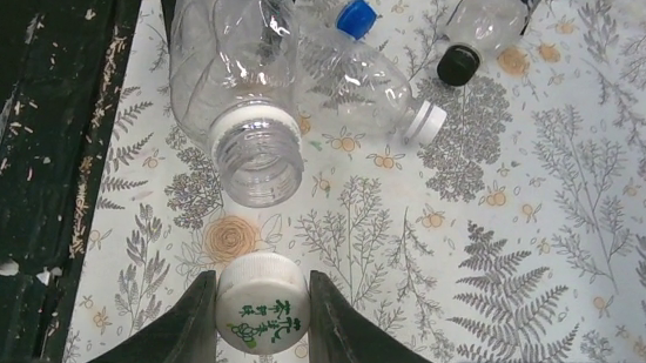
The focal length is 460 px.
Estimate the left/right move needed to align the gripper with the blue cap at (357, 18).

Right 7.1 cm

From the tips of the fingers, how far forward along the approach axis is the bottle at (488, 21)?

28.9 cm

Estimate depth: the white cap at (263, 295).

13.0 cm

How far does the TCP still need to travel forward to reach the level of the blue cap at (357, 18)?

29.0 cm

